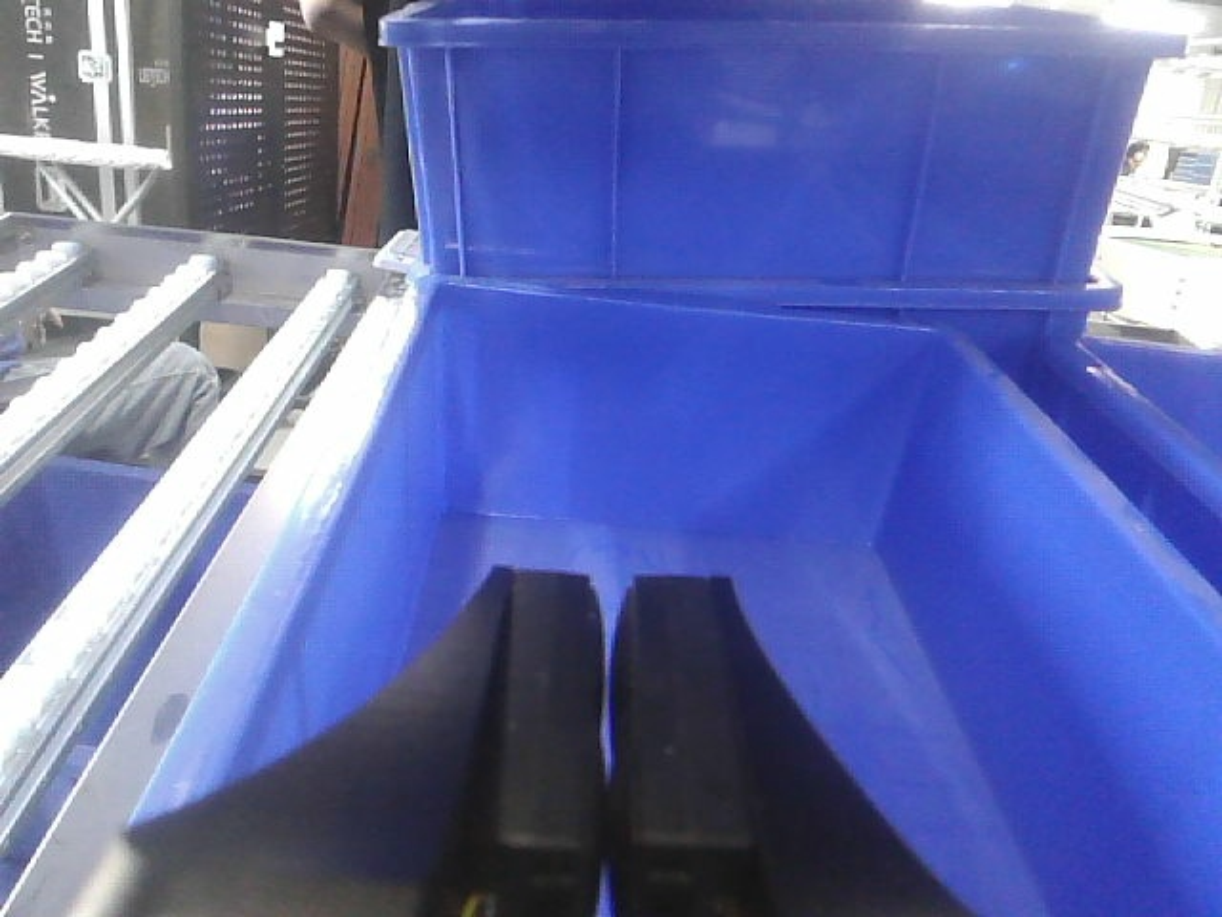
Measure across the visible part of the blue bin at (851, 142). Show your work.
Physical size ≈ 42.4 cm
Opposite edges: (411, 142), (1125, 142)
Size in the image = 1125 - 411 = 714 px
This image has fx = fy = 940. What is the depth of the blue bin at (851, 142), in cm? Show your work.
Depth = focal length × physical size / size in the image = 940 × 42.4 / 714 = 55.8 cm
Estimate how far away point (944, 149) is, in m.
0.56
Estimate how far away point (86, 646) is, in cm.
51.8
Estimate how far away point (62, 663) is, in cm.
50.5
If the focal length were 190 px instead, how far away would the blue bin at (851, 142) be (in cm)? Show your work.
Depth = focal length × physical size / size in the image = 190 × 42.4 / 714 = 11.3 cm
